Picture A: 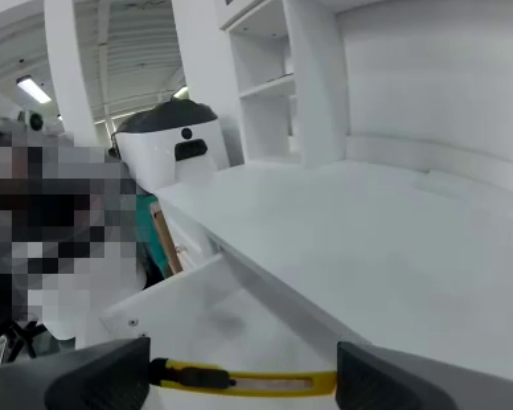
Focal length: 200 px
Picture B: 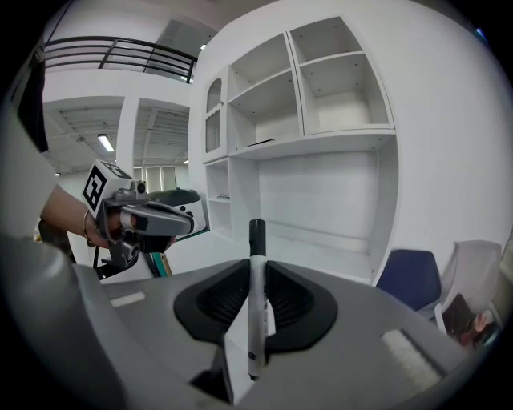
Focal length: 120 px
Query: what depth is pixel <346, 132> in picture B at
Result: 11.3 inches
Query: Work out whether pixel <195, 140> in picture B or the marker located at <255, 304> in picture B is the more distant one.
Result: pixel <195, 140> in picture B
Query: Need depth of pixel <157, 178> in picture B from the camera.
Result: 180.5 inches
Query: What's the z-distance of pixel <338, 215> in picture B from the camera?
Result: 21.8 inches
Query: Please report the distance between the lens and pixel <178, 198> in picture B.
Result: 36.8 inches
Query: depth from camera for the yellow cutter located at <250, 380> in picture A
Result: 2.6 inches
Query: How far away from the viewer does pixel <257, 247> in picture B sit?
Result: 4.7 inches
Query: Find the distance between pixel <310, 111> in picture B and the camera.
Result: 15.3 inches
